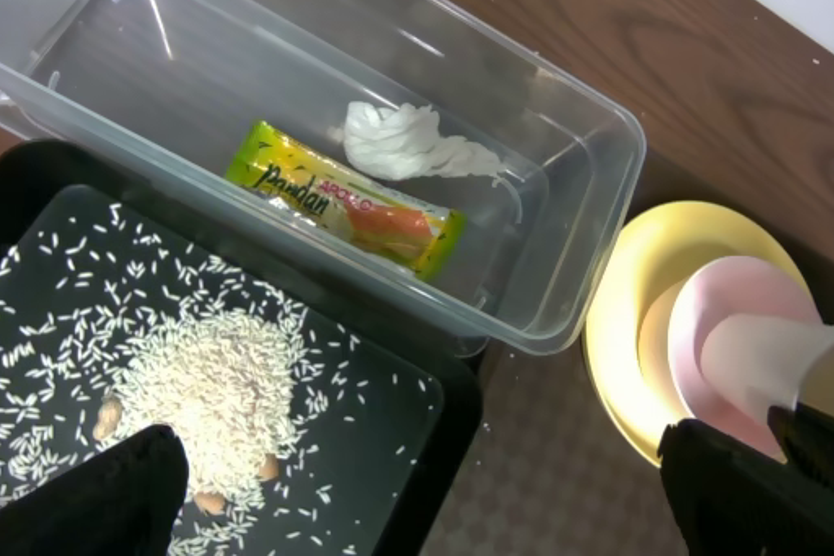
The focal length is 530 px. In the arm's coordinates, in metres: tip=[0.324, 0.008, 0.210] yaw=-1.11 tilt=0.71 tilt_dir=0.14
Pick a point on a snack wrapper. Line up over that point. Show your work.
Snack wrapper: pixel (347, 201)
Spot straight below the gripper: (318, 400)
Offset right in the picture: about 0.011 m
Offset up in the picture: about 0.112 m
Picture right, in the arm's axes = (cos(yaw), sin(yaw)) = (cos(-1.11), sin(-1.11)) = (0.445, -0.896)
Picture up, in the arm's axes = (-sin(yaw), cos(yaw)) = (0.896, 0.445)
Move = offset right * picture right + offset up * picture up = 0.011 * (0.445, -0.896) + 0.112 * (0.896, 0.445) = (0.105, 0.040) m
New position = tip + move = (0.324, 0.008) + (0.105, 0.040) = (0.429, 0.048) m
Length of the move = sqrt(0.105^2 + 0.040^2) = 0.112 m
Lined up already (within 0.02 m)? 0.112 >= 0.02, so no
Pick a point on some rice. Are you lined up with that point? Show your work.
Rice: pixel (212, 393)
Spot straight below the gripper: (318, 400)
Offset right in the picture: about -0.057 m
Offset up in the picture: about 0.003 m
Picture right, in the arm's axes = (cos(yaw), sin(yaw)) = (cos(-1.11), sin(-1.11)) = (0.445, -0.896)
Picture up, in the arm's axes = (-sin(yaw), cos(yaw)) = (0.896, 0.445)
Move = offset right * picture right + offset up * picture up = -0.057 * (0.445, -0.896) + 0.003 * (0.896, 0.445) = (-0.023, 0.052) m
New position = tip + move = (0.324, 0.008) + (-0.023, 0.052) = (0.301, 0.060) m
Length of the move = sqrt((-0.023)^2 + 0.052^2) = 0.057 m
Lined up (within 0.02 m)? 0.057 >= 0.02, so no
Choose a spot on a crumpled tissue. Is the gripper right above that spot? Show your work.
Crumpled tissue: pixel (403, 139)
Spot straight below the gripper: (318, 400)
Offset right in the picture: about 0.038 m
Offset up in the picture: about 0.145 m
Picture right, in the arm's axes = (cos(yaw), sin(yaw)) = (cos(-1.11), sin(-1.11)) = (0.445, -0.896)
Picture up, in the arm's axes = (-sin(yaw), cos(yaw)) = (0.896, 0.445)
Move = offset right * picture right + offset up * picture up = 0.038 * (0.445, -0.896) + 0.145 * (0.896, 0.445) = (0.147, 0.030) m
New position = tip + move = (0.324, 0.008) + (0.147, 0.030) = (0.471, 0.038) m
Length of the move = sqrt(0.147^2 + 0.030^2) = 0.150 m
Lined up (within 0.02 m)? 0.150 >= 0.02, so no
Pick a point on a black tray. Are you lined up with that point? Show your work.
Black tray: pixel (4, 242)
Spot straight below the gripper: (318, 400)
Offset right in the picture: about -0.166 m
Offset up in the picture: about 0.080 m
Picture right, in the arm's axes = (cos(yaw), sin(yaw)) = (cos(-1.11), sin(-1.11)) = (0.445, -0.896)
Picture up, in the arm's axes = (-sin(yaw), cos(yaw)) = (0.896, 0.445)
Move = offset right * picture right + offset up * picture up = -0.166 * (0.445, -0.896) + 0.080 * (0.896, 0.445) = (-0.002, 0.184) m
New position = tip + move = (0.324, 0.008) + (-0.002, 0.184) = (0.322, 0.192) m
Length of the move = sqrt((-0.002)^2 + 0.184^2) = 0.184 m
Lined up (within 0.02 m)? 0.184 >= 0.02, so no
